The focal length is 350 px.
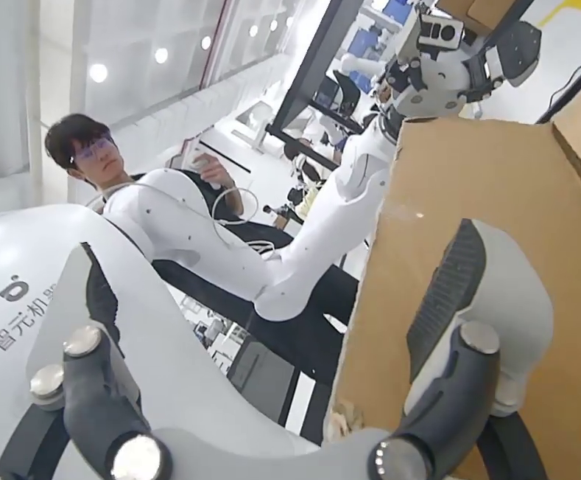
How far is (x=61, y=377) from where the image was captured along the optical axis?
81 millimetres

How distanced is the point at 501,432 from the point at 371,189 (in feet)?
1.425

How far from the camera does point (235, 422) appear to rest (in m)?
0.396

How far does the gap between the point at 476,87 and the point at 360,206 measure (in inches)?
8.65

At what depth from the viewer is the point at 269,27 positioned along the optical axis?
207.96 inches

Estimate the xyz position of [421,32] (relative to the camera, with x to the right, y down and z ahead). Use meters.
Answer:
(0.155, -0.240, 0.392)

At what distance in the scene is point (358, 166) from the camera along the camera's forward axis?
49.0cm

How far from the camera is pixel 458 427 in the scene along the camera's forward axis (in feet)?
0.215

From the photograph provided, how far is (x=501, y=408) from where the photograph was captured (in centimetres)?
8.0

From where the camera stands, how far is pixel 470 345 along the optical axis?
0.073 meters

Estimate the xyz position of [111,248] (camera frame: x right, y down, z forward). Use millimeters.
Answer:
(-180, 11, 364)

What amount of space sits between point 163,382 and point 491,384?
34.3cm

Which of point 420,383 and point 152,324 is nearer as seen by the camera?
point 420,383

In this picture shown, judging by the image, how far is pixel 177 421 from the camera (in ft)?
1.139

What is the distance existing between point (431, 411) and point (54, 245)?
0.353 meters

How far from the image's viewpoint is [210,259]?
1.867 ft

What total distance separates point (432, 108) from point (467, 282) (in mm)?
343

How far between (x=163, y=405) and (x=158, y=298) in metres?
0.102

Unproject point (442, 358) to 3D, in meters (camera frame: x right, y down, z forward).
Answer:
(0.031, 0.024, 0.075)
